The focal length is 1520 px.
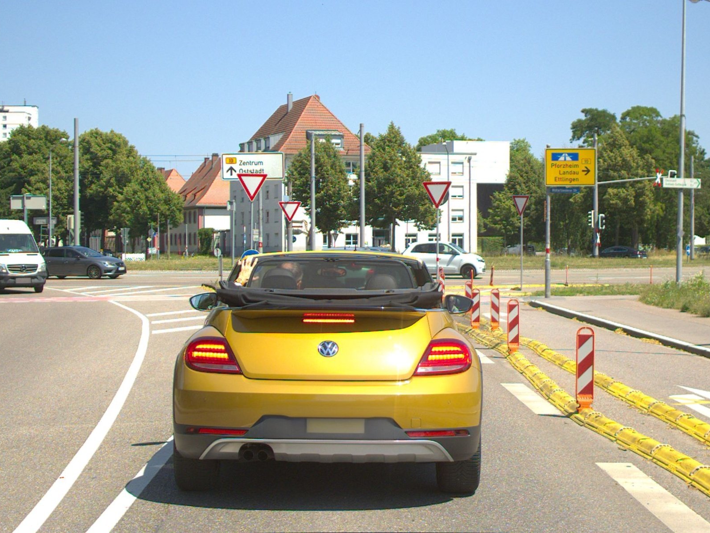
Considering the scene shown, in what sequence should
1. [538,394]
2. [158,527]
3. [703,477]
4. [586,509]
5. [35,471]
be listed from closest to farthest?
1. [158,527]
2. [586,509]
3. [703,477]
4. [35,471]
5. [538,394]

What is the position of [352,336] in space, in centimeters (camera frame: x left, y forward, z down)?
(2, 830, 38)

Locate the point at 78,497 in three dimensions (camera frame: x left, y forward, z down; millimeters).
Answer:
(1641, 9042, 1359)

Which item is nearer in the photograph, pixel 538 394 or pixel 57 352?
pixel 538 394

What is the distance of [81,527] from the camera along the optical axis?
26.5 feet

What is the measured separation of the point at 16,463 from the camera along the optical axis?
10.6 metres

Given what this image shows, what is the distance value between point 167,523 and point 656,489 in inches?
124

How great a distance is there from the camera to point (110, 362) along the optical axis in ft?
63.7

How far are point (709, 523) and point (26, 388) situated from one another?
9483 mm

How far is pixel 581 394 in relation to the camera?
1442cm

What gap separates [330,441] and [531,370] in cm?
1033

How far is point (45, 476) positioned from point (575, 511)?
355 cm

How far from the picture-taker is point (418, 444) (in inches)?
317

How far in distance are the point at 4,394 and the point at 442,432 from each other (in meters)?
8.52

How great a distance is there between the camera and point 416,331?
837 centimetres

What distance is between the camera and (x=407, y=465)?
807cm

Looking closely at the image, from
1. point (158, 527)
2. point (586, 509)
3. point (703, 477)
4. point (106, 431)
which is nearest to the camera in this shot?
point (158, 527)

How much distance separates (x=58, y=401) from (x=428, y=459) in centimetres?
749

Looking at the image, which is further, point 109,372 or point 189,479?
point 109,372

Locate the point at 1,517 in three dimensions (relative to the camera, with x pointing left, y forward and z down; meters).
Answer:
(1.96, 8.44, 1.38)

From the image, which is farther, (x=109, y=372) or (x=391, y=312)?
(x=109, y=372)

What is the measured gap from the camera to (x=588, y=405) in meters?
13.9

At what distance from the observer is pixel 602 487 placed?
31.0ft
